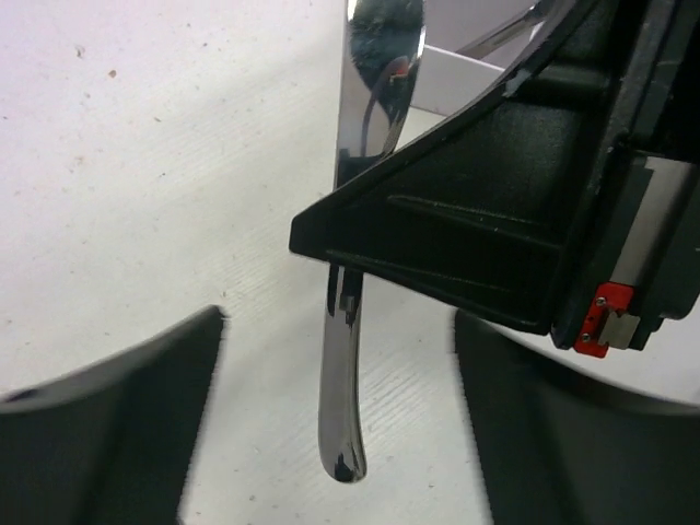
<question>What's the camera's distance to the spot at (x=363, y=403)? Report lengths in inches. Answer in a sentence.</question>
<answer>The spot at (x=363, y=403) has a depth from the camera of 11.8in.</answer>
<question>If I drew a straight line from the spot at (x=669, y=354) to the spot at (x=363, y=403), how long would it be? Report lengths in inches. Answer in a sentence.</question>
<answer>The spot at (x=669, y=354) and the spot at (x=363, y=403) sit about 10.8in from each other.</answer>
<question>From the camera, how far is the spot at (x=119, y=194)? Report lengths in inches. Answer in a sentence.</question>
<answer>The estimated depth of the spot at (x=119, y=194) from the camera is 11.5in.</answer>
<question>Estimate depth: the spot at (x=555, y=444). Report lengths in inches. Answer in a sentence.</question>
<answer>In camera coordinates, the spot at (x=555, y=444) has a depth of 3.2in.</answer>
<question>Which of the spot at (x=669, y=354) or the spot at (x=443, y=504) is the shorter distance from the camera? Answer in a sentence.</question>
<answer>Between the spot at (x=669, y=354) and the spot at (x=443, y=504), the lens is nearest to the spot at (x=443, y=504).</answer>
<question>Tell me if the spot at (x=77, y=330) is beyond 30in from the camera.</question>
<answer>no</answer>
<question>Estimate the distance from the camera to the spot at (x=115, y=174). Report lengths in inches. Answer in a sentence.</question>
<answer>In this image, the depth of the spot at (x=115, y=174) is roughly 11.6in.</answer>
